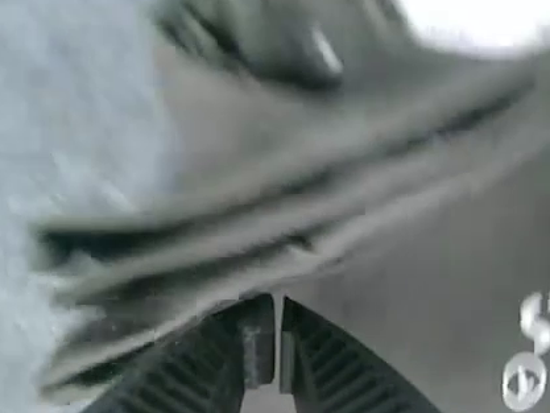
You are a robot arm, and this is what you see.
* **the spot at pixel <388, 40> distance from lens (mm):** 126
* **nearest to cam (the spot at pixel <369, 298>|the spot at pixel <197, 412>):** spot at pixel <197, 412>
* **camera range to the spot at pixel <474, 224> (mm):** 139
